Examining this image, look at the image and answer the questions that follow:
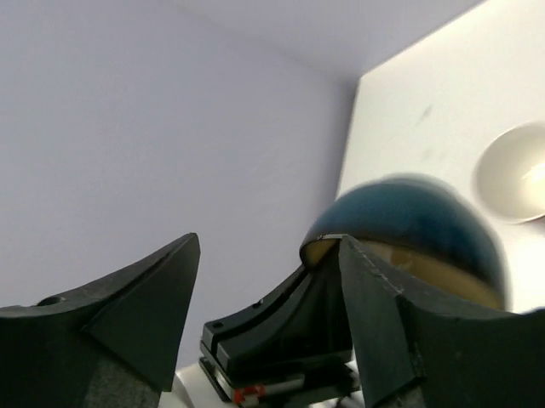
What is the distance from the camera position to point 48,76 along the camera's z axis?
2.096ft

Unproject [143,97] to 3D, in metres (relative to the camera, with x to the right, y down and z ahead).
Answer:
(-0.287, -0.222, 0.705)

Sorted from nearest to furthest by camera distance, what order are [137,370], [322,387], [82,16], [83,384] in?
[83,384] → [137,370] → [322,387] → [82,16]

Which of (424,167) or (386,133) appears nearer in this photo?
(424,167)

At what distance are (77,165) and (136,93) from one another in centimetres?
19.1

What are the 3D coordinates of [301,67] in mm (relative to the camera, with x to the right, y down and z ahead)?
(57, -344, 853)

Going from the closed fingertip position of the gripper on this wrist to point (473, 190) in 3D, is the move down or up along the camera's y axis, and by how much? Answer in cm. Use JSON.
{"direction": "up", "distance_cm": 3.5}

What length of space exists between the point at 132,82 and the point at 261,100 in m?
0.29

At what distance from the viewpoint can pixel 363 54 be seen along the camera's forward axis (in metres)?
0.76

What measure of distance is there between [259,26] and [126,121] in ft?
1.19

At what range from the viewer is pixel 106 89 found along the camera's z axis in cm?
67.7

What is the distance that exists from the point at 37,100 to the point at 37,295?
36.8 centimetres

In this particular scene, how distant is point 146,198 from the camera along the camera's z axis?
69.9 cm

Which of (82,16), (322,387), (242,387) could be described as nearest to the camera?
(242,387)

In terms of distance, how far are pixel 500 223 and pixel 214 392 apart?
0.41 m

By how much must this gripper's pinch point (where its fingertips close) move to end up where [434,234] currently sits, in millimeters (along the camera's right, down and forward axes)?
(78, -4, 6)

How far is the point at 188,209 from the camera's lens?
0.73 metres

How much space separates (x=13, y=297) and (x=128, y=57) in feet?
1.69

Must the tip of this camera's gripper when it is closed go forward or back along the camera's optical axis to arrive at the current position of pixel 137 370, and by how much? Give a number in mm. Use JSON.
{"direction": "back", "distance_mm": 61}

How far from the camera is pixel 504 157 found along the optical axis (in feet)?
1.34

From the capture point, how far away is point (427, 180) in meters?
0.57

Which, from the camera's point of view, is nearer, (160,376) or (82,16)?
(160,376)

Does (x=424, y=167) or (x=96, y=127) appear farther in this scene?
(x=96, y=127)

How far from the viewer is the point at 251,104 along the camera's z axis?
31.38 inches

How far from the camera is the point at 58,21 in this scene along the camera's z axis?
649 mm

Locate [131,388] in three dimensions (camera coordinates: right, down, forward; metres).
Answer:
(-0.038, 0.048, 0.085)

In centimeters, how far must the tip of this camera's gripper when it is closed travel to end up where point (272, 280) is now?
67.2
